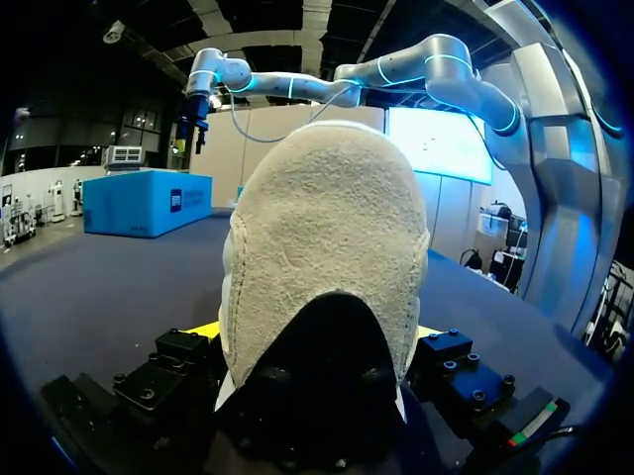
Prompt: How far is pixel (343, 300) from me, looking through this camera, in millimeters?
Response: 51 mm

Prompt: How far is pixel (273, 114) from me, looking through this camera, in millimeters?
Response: 2047 mm

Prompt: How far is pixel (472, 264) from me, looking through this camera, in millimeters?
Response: 2057 mm

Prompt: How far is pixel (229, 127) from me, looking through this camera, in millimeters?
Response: 2131 mm

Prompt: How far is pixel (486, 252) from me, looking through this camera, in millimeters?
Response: 2101 mm

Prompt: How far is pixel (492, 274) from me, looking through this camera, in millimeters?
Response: 1769 mm

